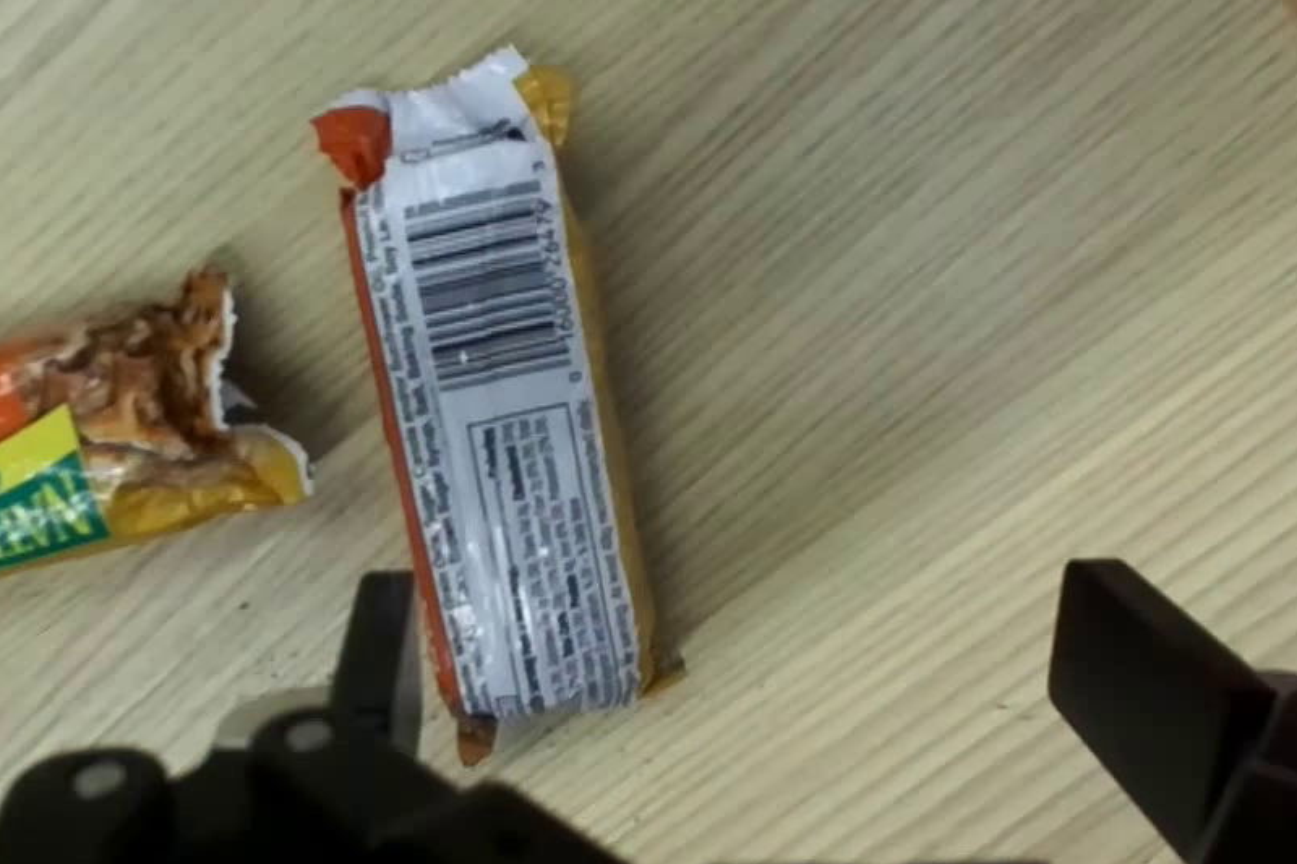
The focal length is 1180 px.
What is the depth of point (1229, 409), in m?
0.231
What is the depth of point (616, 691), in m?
0.218
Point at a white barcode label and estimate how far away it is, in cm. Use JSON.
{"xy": [506, 396], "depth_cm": 20.3}
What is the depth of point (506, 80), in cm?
20.2
